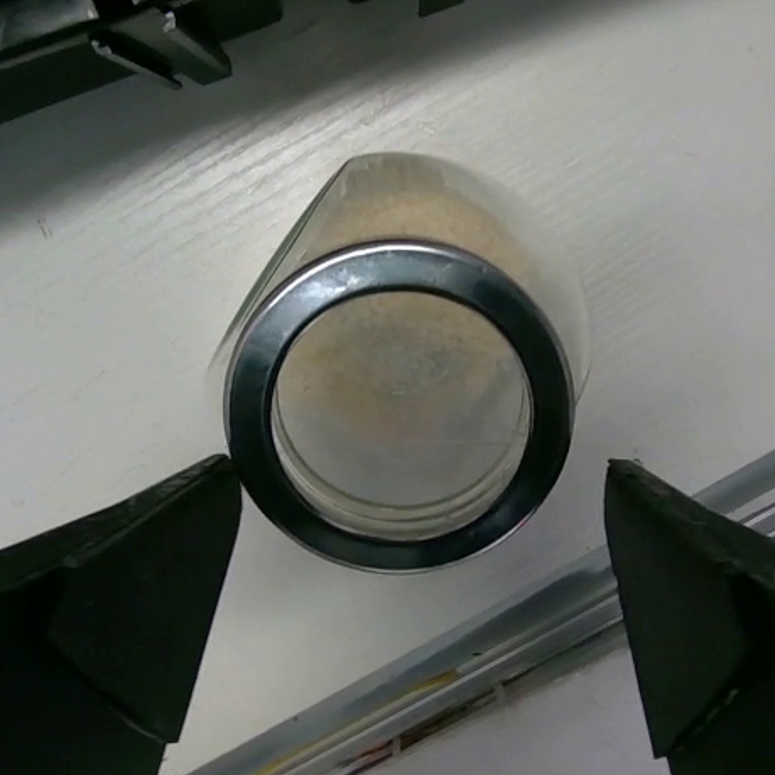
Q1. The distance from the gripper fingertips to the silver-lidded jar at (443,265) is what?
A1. 0.049 m

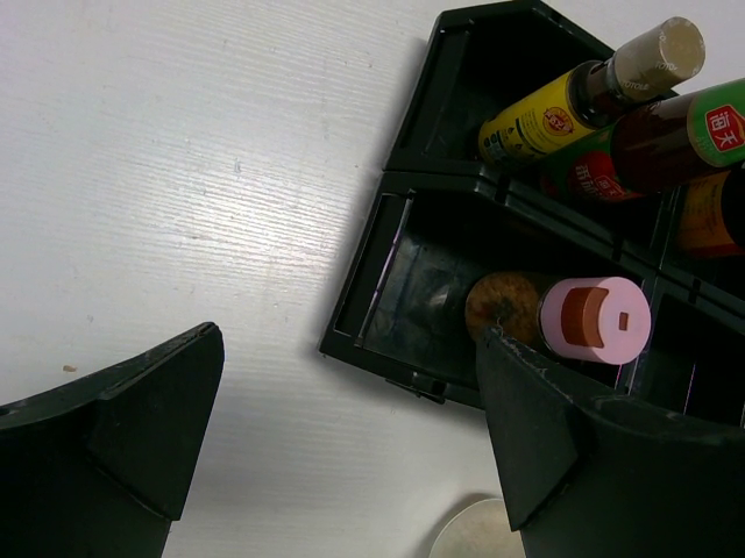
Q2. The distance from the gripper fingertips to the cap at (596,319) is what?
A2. 0.152 m

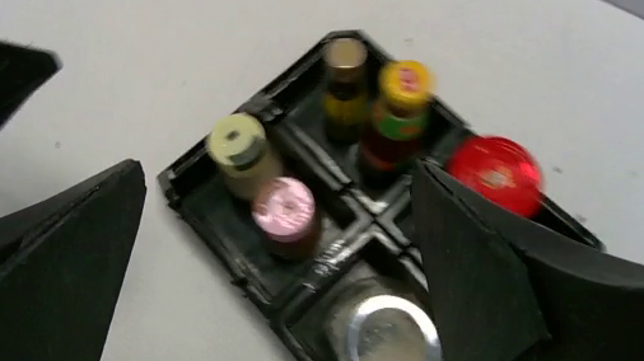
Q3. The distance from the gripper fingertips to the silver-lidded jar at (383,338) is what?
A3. 0.259 m

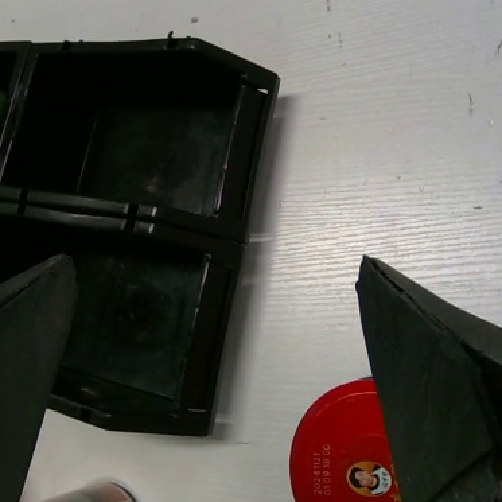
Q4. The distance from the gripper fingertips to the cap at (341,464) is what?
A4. 0.097 m

